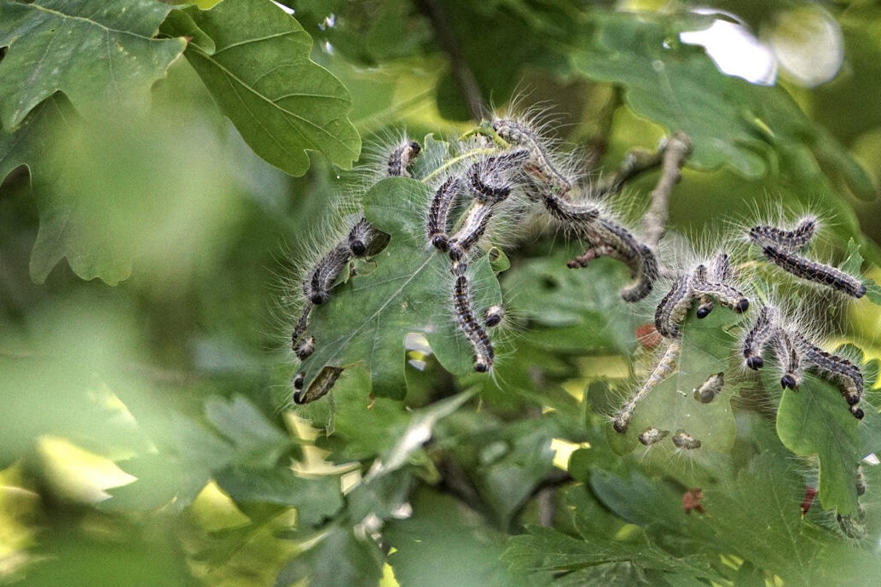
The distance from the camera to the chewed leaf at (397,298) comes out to 10.5 inches.
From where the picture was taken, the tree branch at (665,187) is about 13.4 inches away.
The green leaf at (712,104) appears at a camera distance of 14.1 inches.
